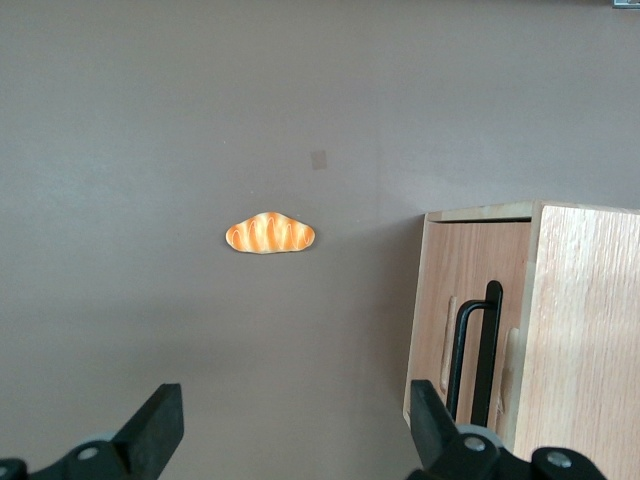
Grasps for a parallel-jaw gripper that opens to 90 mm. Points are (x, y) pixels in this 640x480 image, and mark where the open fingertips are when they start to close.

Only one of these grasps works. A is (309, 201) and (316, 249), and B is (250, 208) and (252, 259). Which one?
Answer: B

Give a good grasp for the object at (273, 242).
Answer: [[268, 207], [273, 257]]

